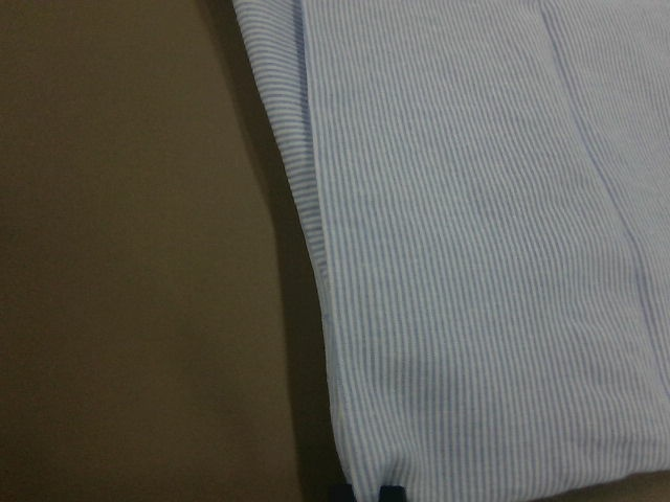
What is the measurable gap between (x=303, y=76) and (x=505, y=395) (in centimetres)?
13.9

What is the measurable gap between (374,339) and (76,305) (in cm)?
9.7

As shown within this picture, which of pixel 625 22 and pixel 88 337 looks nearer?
pixel 88 337

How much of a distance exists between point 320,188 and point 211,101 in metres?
0.059

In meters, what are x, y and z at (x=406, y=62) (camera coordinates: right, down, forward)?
(0.030, -0.081, 0.207)

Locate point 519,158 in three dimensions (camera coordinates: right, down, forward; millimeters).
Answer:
(77, -40, 203)

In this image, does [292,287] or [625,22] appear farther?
[625,22]

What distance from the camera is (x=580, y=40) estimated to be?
0.802 ft

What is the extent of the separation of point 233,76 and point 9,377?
0.436ft

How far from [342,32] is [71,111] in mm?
110

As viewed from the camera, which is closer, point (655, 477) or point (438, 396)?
point (438, 396)

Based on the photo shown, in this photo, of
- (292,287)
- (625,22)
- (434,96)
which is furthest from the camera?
(625,22)

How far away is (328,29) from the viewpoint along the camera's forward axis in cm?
20.2

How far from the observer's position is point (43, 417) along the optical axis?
145 millimetres

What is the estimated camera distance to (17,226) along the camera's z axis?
15.9 cm

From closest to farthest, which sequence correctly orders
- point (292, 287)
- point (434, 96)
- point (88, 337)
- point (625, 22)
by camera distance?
point (88, 337) < point (292, 287) < point (434, 96) < point (625, 22)

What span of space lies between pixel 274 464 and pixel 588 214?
6.11 inches

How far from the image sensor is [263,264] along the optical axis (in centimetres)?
17.7

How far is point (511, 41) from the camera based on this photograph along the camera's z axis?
8.98 inches

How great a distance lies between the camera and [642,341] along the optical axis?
0.186 m

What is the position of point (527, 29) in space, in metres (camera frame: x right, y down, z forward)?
(0.092, -0.108, 0.234)

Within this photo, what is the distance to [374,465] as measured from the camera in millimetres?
147

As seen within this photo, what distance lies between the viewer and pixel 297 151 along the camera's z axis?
178mm
